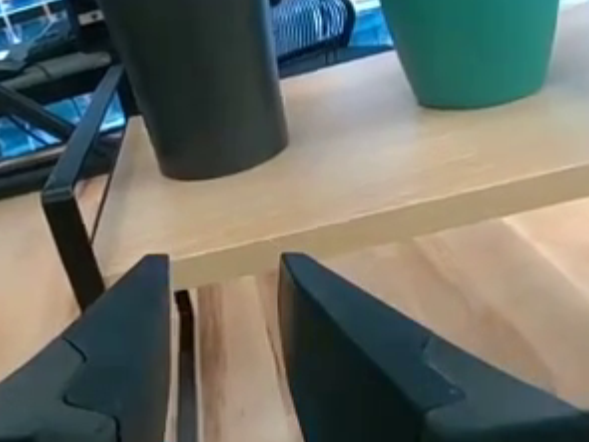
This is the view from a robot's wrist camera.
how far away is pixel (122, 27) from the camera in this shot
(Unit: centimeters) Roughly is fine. It's 24 cm away.
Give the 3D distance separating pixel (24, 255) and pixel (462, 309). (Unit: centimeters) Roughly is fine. My estimate is 40 cm.
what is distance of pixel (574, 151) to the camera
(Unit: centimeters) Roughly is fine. Pixel (574, 151) sits about 23 cm away.
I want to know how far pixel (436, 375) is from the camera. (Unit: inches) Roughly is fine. Looks like 3 in.
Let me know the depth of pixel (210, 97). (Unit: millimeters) Somewhere near 254 mm.
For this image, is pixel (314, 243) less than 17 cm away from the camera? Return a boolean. False
